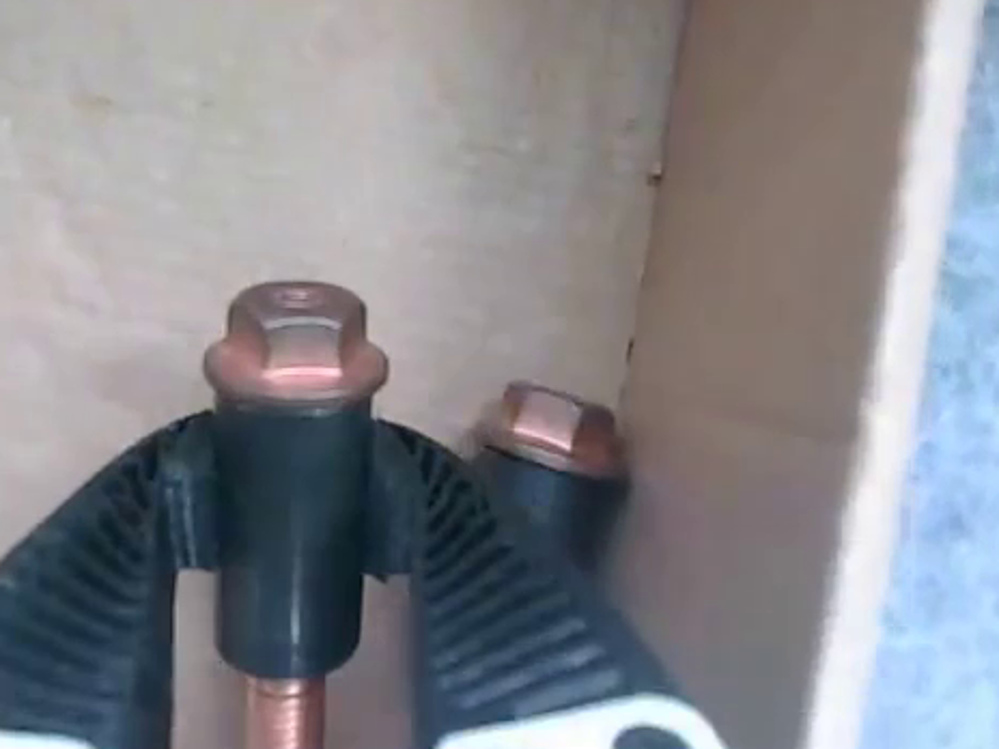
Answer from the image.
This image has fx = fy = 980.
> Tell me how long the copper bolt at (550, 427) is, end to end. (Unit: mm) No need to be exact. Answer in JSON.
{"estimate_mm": 21}
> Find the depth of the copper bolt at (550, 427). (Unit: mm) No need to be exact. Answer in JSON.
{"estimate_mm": 144}
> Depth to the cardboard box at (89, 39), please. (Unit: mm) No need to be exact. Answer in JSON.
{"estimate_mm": 164}
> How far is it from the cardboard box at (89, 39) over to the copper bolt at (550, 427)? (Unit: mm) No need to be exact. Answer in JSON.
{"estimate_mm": 98}
